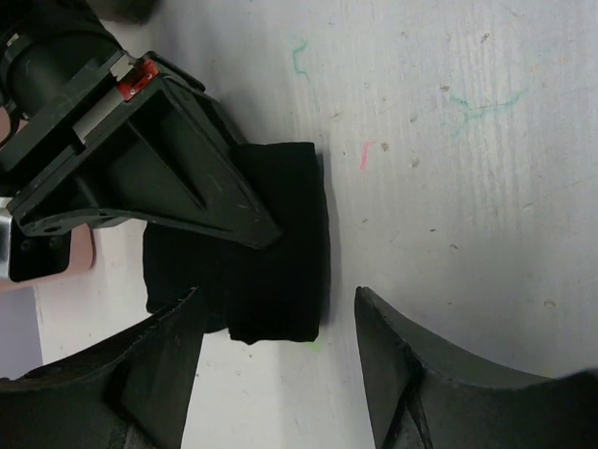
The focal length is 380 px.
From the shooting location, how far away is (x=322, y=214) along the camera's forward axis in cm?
17.7

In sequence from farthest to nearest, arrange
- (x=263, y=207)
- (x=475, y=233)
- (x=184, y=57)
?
(x=184, y=57) → (x=263, y=207) → (x=475, y=233)

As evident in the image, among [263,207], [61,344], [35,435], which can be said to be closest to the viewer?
[35,435]

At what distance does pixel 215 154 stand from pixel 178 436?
106 millimetres

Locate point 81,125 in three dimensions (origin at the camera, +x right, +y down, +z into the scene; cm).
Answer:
(-9.4, -4.3, 16.3)

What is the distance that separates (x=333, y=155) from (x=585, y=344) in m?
0.12

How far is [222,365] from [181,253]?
79 mm

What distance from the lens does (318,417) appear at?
194 mm

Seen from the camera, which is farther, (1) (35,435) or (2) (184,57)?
(2) (184,57)

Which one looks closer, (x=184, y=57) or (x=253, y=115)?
(x=253, y=115)

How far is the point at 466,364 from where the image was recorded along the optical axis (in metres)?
0.07

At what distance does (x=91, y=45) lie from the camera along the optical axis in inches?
7.04

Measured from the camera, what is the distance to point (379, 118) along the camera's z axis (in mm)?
159

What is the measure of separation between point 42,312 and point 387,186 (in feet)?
1.61

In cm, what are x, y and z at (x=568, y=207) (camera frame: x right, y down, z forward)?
(8.7, -0.5, 11.9)

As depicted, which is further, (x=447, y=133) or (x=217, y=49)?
(x=217, y=49)

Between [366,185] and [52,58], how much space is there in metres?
0.15

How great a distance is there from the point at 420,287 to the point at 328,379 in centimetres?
7.1

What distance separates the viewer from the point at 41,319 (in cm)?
47.4

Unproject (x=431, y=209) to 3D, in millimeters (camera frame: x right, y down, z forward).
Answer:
(53, -6, 148)

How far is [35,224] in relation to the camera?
17.1cm

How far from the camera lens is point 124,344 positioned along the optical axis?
88 mm

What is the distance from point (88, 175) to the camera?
168 mm
